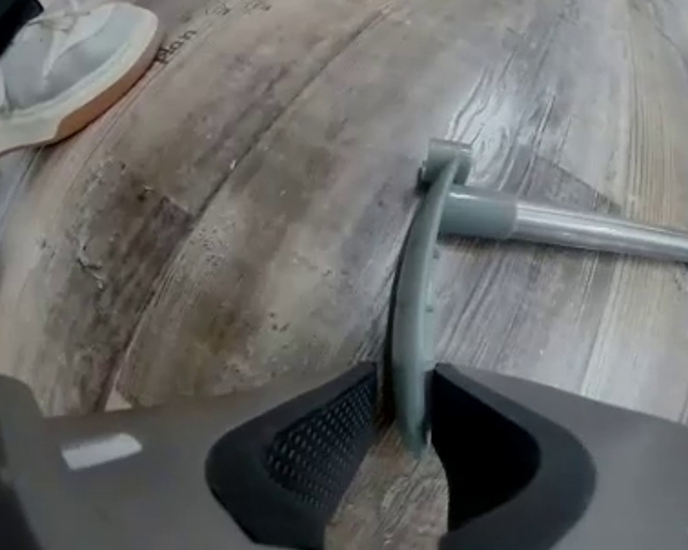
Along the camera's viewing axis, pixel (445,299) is 112 mm out.
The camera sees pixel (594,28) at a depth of 123 mm.
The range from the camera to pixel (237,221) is 129 mm.
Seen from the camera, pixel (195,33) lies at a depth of 155 mm.
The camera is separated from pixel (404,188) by 122 mm.
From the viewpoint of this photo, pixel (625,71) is 114 mm away.
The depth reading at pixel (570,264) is 105 mm.
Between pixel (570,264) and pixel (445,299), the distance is 68 mm.
